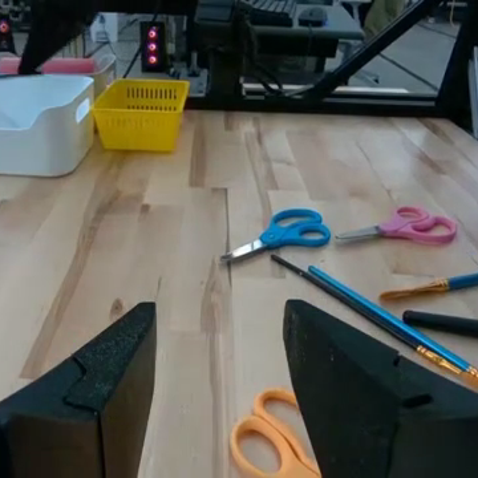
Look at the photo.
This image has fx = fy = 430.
When painting this scene from back to front, would the orange scissors at pixel 263,418 be painted after the blue scissors at pixel 304,233? Format: JSON

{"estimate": "yes"}

In 'the orange scissors at pixel 263,418 is ___ the camera than the blue scissors at pixel 304,233', which phrase, closer to or farther from, would make the sentence wrong? Format: JSON

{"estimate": "farther from"}

If the picture were mirrored top-to-bottom, would the orange scissors at pixel 263,418 then sit nearer the bottom edge than the blue scissors at pixel 304,233? Format: JSON

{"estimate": "no"}

